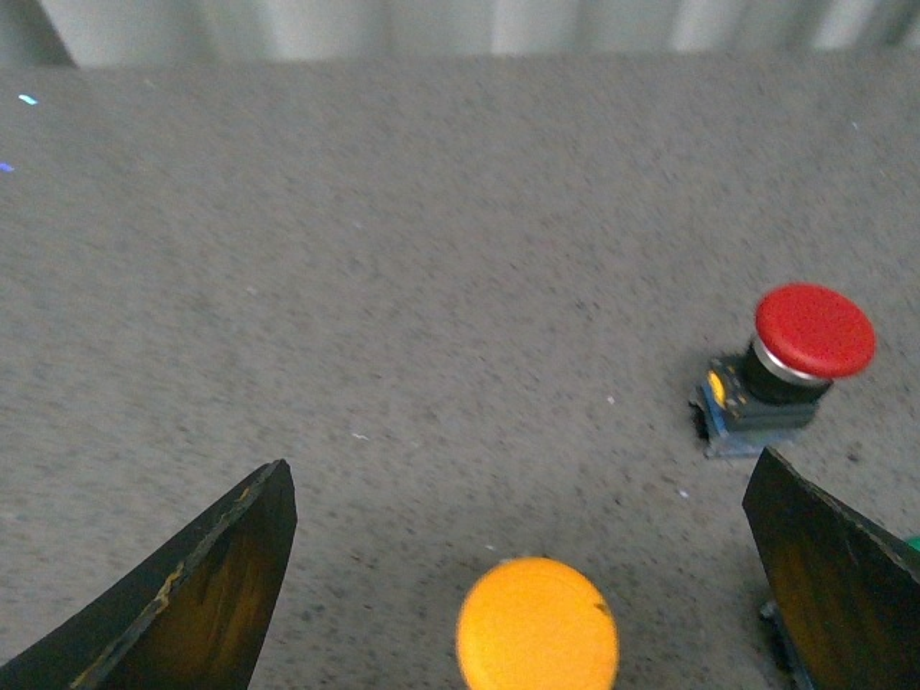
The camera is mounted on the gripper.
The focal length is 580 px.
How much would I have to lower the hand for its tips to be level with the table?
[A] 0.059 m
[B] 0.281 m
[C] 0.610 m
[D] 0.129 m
D
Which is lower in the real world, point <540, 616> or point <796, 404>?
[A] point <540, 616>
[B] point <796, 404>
B
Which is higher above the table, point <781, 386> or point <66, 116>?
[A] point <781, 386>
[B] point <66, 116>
A
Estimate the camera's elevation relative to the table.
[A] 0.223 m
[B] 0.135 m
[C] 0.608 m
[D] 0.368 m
A
